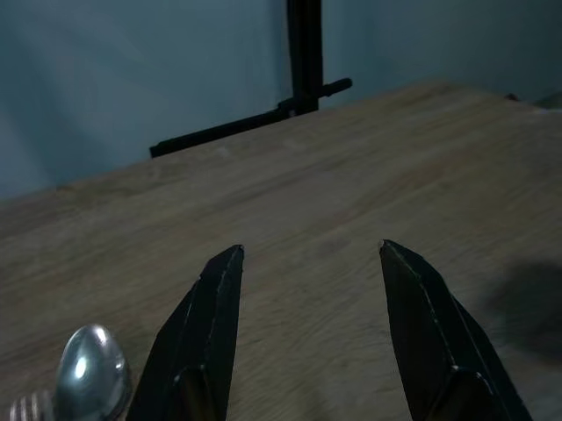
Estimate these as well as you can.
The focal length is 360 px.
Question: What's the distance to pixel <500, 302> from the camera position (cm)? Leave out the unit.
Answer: 26.1

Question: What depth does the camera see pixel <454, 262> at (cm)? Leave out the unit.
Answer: 29.5

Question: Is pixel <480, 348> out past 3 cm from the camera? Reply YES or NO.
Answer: YES

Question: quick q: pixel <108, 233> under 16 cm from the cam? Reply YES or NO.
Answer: NO

